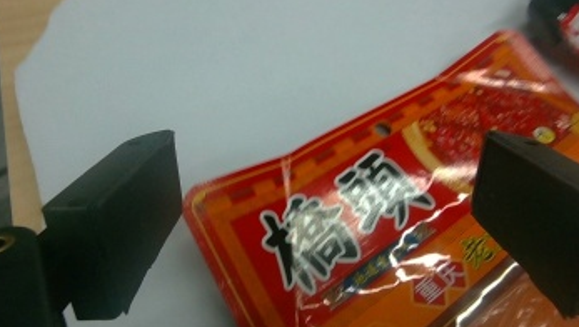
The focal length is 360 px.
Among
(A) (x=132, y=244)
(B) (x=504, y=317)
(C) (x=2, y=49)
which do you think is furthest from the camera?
(C) (x=2, y=49)

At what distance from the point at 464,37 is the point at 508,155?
0.484ft

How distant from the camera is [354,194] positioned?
0.457 feet

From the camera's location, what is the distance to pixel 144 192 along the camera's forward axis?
0.079m

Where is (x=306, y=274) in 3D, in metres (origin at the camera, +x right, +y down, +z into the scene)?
(0.006, 0.037, 0.122)

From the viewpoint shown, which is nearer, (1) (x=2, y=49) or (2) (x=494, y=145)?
(2) (x=494, y=145)

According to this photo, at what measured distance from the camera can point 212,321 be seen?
12.2 centimetres

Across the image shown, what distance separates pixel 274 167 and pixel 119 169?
7.2 centimetres

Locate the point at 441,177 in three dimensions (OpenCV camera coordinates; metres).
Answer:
(0.062, 0.006, 0.144)

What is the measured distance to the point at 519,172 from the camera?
0.260 feet

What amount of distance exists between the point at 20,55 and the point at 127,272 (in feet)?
0.559

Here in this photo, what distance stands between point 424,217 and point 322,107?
7.0 cm

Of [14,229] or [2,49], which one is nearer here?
[14,229]

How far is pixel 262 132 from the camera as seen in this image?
0.162 metres

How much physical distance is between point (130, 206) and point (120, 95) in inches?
4.44

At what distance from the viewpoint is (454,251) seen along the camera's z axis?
0.407 ft

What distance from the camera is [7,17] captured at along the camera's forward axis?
8.26 inches

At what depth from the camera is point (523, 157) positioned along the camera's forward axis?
0.257 feet

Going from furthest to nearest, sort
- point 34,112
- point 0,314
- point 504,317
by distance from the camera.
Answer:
point 34,112
point 504,317
point 0,314

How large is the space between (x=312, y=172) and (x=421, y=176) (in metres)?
0.044

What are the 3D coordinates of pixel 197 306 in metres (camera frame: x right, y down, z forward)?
(-0.031, 0.049, 0.125)

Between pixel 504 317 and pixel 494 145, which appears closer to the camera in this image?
pixel 494 145

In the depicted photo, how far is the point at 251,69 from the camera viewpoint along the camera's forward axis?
0.182 metres
